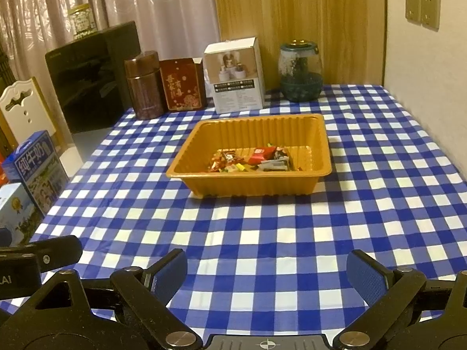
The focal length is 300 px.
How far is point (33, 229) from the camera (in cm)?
81.0
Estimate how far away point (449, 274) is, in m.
0.334
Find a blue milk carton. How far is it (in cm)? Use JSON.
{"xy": [33, 165], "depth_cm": 83.4}
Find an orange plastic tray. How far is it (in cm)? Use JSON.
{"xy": [302, 135], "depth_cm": 61.5}
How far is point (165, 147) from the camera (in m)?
0.686
